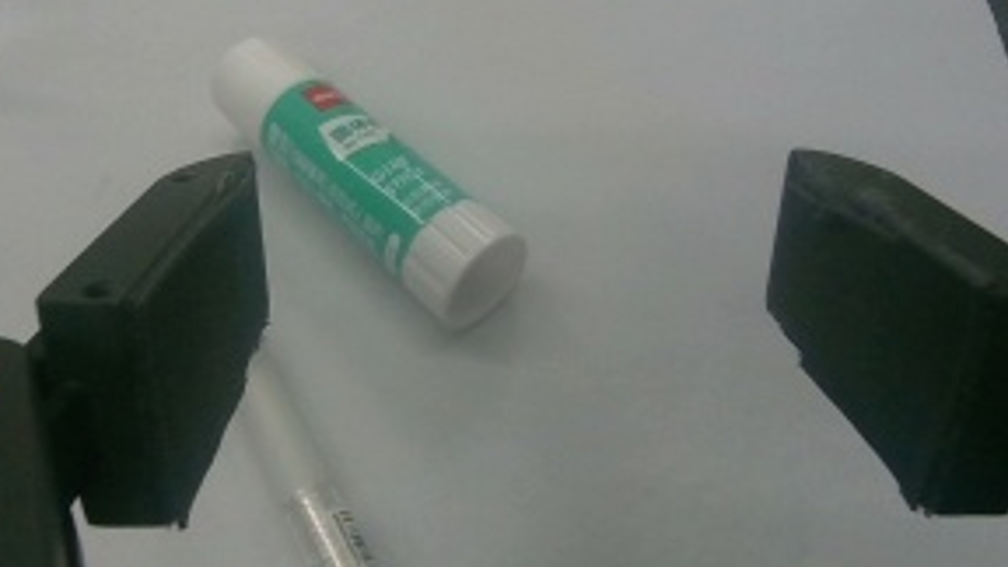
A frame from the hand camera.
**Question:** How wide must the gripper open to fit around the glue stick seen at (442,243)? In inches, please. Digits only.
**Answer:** 0.9

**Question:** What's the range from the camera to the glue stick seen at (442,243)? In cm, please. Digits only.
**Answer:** 15.9

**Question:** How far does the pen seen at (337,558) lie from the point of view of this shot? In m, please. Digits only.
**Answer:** 0.143

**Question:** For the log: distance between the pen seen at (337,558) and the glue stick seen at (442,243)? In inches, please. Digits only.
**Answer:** 2.5

